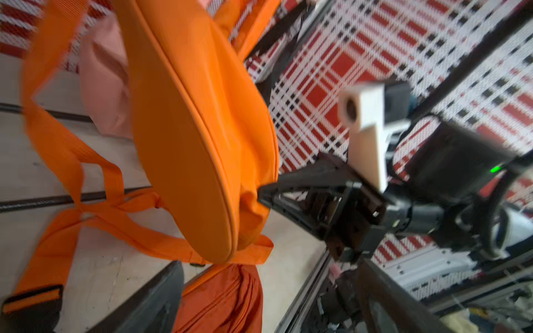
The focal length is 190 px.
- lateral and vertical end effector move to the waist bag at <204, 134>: Left 1 in, up 2 in.
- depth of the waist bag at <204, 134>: 4 in.
